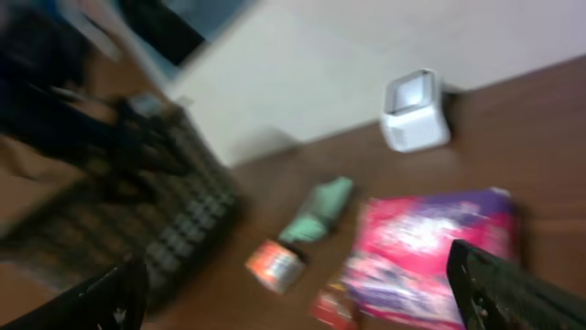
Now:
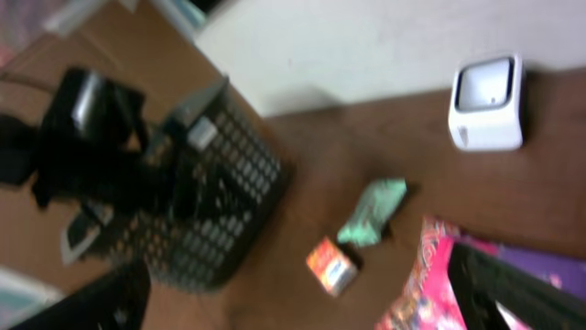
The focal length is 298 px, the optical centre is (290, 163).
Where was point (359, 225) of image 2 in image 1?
[305, 220]
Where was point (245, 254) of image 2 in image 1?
[190, 282]
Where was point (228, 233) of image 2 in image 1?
[175, 254]
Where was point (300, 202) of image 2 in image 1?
[253, 224]
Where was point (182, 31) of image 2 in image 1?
[157, 84]
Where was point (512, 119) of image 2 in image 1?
[435, 113]
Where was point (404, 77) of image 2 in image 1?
[351, 110]
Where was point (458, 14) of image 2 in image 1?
[386, 48]
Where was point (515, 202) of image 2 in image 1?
[446, 179]
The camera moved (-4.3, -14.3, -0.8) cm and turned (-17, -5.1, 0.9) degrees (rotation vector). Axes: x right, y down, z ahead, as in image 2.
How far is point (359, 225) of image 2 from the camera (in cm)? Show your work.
Match in image 1: (305, 220)
Lens distortion: small
With the camera's turn undone = (305, 220) rotated by (17, 5.1, -0.9) degrees = (332, 130)
Parallax in y = 130 - 225 = -95 px
Pixels from centre = 130 - 163 = -33 px
Depth = (focal length * move down - pixels from centre * move ahead) / parallax = (298 * (-14.3) - (-33) * (-0.8)) / (-95) = (-4261.4 - 26.4) / (-95) = -4287.8 / (-95) = 45.1 cm
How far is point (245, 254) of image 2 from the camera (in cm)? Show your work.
Match in image 1: (190, 282)
Lens distortion: small
With the camera's turn undone = (190, 282) rotated by (17, 5.1, -0.9) degrees = (226, 187)
Parallax in y = 187 - 254 = -67 px
Pixels from centre = 187 - 163 = 24 px
Depth = (focal length * move down - pixels from centre * move ahead) / parallax = (298 * (-14.3) - 24 * (-0.8)) / (-67) = (-4261.4 - (-19.2)) / (-67) = -4242.2 / (-67) = 63.3 cm
